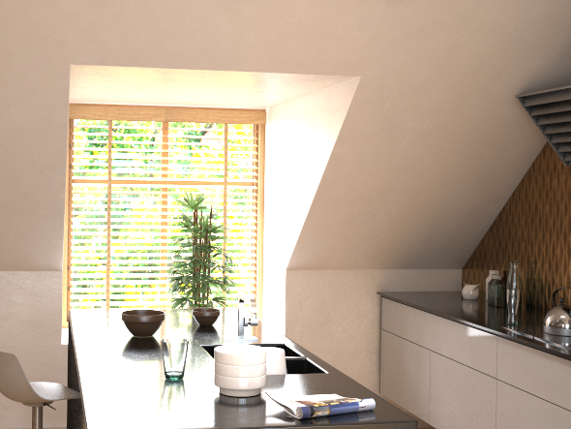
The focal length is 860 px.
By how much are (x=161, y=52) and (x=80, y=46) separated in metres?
0.38

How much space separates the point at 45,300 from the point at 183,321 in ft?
4.13

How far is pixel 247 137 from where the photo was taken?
6202 millimetres

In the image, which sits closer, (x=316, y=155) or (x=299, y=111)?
(x=316, y=155)

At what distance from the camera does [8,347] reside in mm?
5236

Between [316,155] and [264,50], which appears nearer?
[264,50]

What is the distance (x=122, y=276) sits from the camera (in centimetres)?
596

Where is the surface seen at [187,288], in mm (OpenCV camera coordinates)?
(-642, 479, 5576)

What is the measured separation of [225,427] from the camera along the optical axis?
2527 mm

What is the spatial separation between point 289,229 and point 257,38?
182 cm

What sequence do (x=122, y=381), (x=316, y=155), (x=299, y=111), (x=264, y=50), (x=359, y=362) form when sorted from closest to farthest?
(x=122, y=381), (x=264, y=50), (x=316, y=155), (x=299, y=111), (x=359, y=362)

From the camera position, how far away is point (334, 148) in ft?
15.7

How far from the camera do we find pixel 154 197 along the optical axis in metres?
6.12

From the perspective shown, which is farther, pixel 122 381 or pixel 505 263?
pixel 505 263

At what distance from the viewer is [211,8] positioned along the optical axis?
12.7 ft

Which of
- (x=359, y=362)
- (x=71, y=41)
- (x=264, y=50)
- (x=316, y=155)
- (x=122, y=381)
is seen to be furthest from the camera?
(x=359, y=362)

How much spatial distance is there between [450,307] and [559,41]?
5.46ft

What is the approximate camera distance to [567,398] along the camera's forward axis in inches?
151

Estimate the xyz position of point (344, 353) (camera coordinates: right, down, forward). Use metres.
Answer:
(0.39, 0.93, 5.83)

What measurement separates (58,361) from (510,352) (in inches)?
108

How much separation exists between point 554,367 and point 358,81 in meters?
1.65

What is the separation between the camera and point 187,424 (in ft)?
8.35

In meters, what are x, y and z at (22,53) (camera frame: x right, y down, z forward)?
(-1.22, -0.75, 3.88)
